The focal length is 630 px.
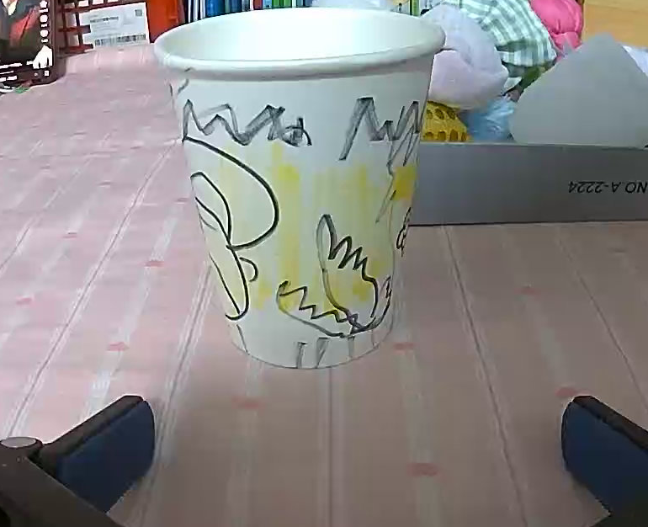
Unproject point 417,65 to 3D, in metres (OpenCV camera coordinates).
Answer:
(0.021, -0.045, 0.136)

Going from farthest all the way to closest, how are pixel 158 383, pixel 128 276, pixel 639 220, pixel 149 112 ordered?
pixel 149 112 > pixel 639 220 > pixel 128 276 > pixel 158 383

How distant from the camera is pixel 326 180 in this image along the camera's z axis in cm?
14.1

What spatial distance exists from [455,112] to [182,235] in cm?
13.7

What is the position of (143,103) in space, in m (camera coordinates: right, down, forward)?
(-0.121, -0.105, 0.396)

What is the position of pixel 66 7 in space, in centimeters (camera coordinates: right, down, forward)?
(-24.8, -24.0, 52.5)

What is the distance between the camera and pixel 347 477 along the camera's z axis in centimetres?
14.1

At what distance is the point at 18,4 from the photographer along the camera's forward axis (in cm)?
46.8

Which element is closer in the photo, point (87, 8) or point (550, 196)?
point (550, 196)

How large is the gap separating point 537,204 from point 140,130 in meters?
0.227

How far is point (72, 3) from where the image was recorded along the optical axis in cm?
52.4

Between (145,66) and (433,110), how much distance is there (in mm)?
319

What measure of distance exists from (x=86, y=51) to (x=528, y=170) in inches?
18.45

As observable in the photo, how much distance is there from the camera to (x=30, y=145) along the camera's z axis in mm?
340

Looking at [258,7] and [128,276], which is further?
[258,7]

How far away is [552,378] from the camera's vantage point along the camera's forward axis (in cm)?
16.5

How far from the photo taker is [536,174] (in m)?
0.227

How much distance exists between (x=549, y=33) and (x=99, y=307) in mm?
265

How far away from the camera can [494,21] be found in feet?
1.011

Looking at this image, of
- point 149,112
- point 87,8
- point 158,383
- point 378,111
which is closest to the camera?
point 378,111

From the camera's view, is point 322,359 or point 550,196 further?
point 550,196

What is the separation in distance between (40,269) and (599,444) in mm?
197

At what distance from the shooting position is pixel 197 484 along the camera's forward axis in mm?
139
